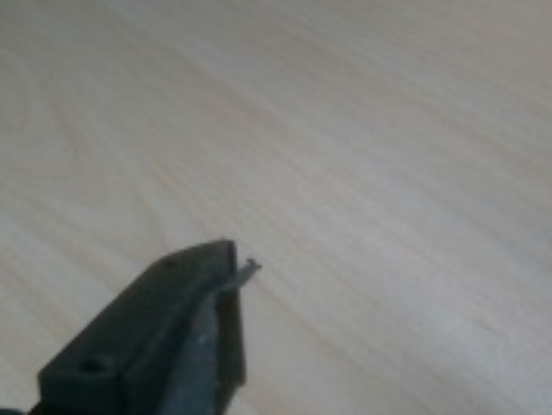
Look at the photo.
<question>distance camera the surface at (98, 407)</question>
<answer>Approx. 6.7 cm.</answer>
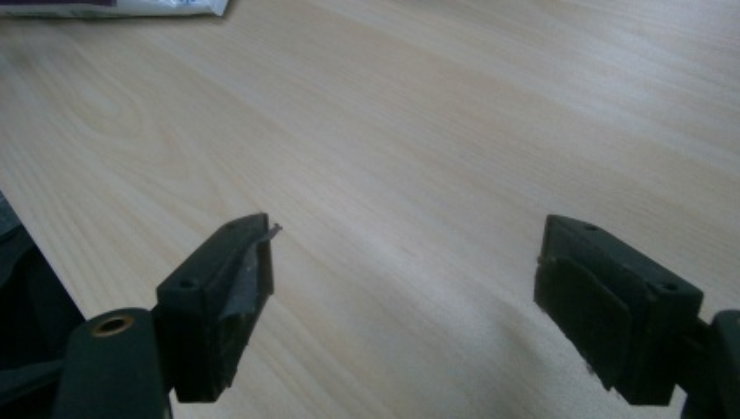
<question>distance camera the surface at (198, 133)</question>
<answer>Approx. 19.2 cm.</answer>
